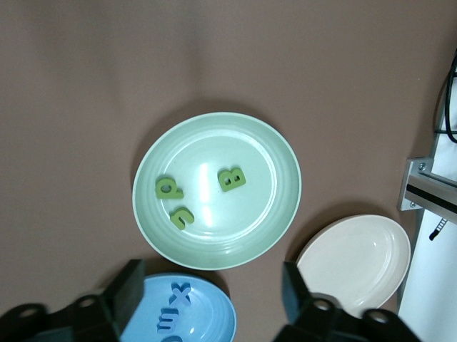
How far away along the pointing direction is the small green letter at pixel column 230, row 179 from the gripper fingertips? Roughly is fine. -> 17 centimeters forward.
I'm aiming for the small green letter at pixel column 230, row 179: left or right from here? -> That's right.
